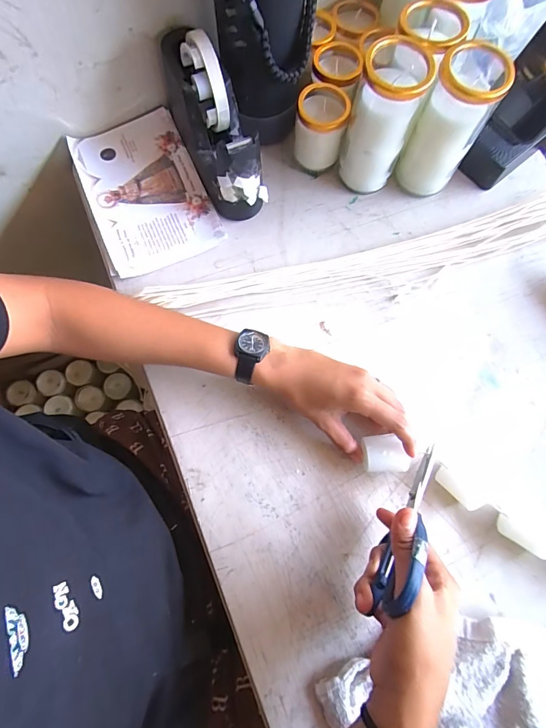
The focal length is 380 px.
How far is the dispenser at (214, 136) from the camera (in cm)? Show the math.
Endpoints: (169, 29), (256, 215)
Actual span ≈ 23.1 cm
Span in the image = sqrt((256 - 169)^2 + (215 - 29)^2) = 205 px
Distance from the camera = focal length * actual span / span in the image = 380 * 23.1 / 205 = 42.8 cm
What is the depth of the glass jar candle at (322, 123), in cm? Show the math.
Endpoints: (327, 83), (312, 174)
Actual span ≈ 11.3 cm
Span in the image = sqrt((327 - 312)^2 + (174 - 83)^2) = 92 px
Distance from the camera = focal length * actual span / span in the image = 380 * 11.3 / 92 = 46.7 cm
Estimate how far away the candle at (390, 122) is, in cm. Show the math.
Endpoints: (414, 40), (345, 186)
Actual span ≈ 18.1 cm
Span in the image = sqrt((414 - 345)^2 + (186 - 40)^2) = 161 px
Distance from the camera = focal length * actual span / span in the image = 380 * 18.1 / 161 = 42.7 cm
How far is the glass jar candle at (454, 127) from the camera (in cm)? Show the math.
Endpoints: (494, 45), (405, 191)
Actual span ≈ 19.2 cm
Span in the image = sqrt((494 - 405)^2 + (191 - 45)^2) = 171 px
Distance from the camera = focal length * actual span / span in the image = 380 * 19.2 / 171 = 42.7 cm
